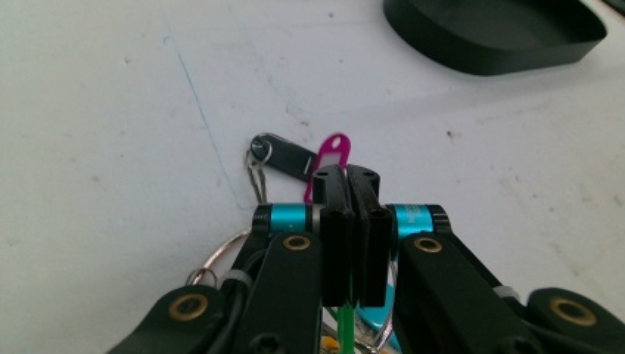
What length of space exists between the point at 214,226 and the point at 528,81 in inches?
13.19

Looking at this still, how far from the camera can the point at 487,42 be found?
34.5 centimetres

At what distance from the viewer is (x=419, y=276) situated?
0.205ft

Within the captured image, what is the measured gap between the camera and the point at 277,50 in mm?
248

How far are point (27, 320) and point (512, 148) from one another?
1.013ft

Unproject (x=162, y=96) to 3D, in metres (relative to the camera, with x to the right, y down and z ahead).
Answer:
(-0.092, -0.049, 0.196)

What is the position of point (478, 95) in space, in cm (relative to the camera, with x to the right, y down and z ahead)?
(14.8, -7.3, 28.4)

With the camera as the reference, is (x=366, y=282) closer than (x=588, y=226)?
Yes

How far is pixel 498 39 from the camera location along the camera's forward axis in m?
0.357

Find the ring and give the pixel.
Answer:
(221,255)

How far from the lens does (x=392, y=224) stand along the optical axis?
0.083 meters

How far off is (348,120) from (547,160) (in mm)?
171

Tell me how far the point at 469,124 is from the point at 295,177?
6.25 inches

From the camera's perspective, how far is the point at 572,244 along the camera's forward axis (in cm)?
21.3

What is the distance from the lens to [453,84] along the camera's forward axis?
0.283 metres

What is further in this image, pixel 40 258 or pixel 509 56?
pixel 509 56

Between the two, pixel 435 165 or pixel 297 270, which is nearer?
pixel 297 270

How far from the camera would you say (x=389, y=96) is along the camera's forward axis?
251 mm

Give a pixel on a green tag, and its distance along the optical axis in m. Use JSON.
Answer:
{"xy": [347, 325], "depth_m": 0.091}

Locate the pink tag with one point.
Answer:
(330, 158)

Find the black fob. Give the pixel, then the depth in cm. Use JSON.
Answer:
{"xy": [285, 157], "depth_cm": 18.8}
